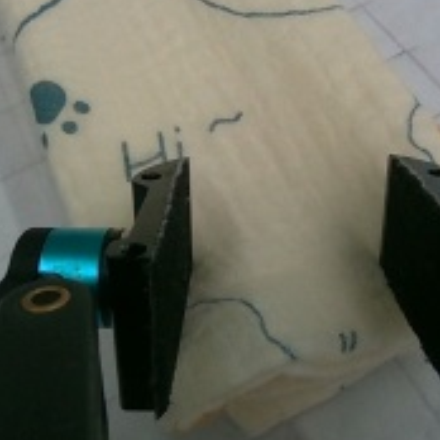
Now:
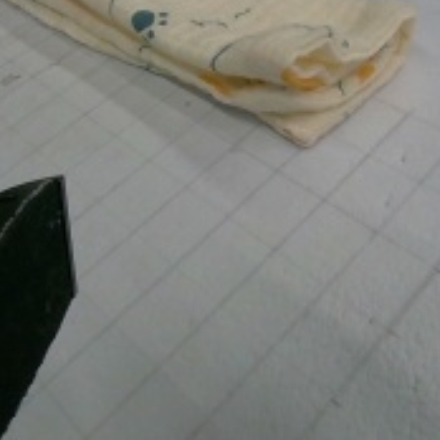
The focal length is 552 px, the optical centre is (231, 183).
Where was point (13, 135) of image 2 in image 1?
[10, 125]
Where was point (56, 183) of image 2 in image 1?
on the gripper
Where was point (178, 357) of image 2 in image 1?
out of view
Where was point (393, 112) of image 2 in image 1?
out of view
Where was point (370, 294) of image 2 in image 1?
out of view
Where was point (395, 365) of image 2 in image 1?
out of view
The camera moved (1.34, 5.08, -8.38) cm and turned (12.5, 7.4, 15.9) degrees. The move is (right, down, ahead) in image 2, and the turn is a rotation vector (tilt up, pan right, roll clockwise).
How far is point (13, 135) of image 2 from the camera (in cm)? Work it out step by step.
Same point in image 1: (10, 125)
Lens distortion: small
Corrected for the turn = (10, 125) rotated by (-12.5, -7.4, -15.9) degrees = (-72, 323)
Parallax in y = 323 - 135 = 188 px
Pixels from centre = 323 - 183 = 140 px
Depth = (focal length × move down - pixels from centre × move ahead) / parallax = (552 × 5.08 - 140 × (-8.38)) / 188 = (2804.16 - (-1173.2)) / 188 = 3977.36 / 188 = 21.2 cm
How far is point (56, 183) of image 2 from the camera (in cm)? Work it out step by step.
Same point in image 1: it moves with the camera, so can't triangulate
Estimated depth ≈ 9.9 cm
